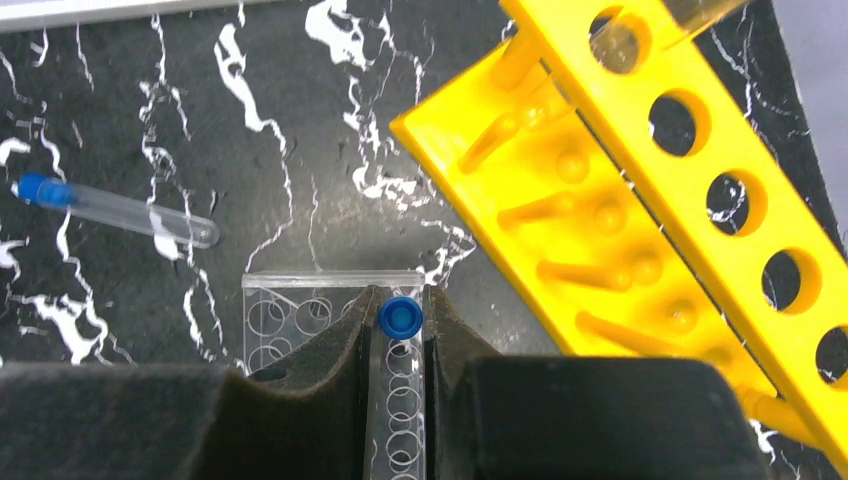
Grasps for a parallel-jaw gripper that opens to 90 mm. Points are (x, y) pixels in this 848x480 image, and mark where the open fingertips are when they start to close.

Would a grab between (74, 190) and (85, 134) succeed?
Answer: No

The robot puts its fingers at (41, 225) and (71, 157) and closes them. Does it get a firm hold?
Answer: Yes

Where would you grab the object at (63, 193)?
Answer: [[53, 233], [74, 157]]

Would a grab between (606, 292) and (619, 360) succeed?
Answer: Yes

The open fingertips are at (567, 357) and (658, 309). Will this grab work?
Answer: Yes

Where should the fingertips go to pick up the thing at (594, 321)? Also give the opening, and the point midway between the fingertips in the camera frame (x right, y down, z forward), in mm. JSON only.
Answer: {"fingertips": [[601, 294], [620, 358]], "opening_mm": 30, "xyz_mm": [84, 37, 194]}

